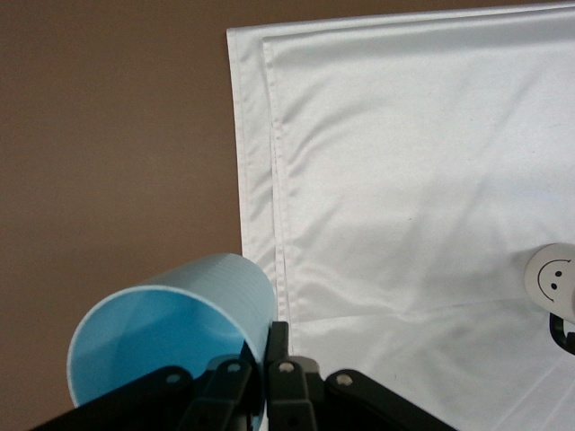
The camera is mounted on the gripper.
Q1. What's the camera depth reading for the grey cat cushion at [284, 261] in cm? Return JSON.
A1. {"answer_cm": null}

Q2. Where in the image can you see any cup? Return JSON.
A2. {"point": [172, 328]}

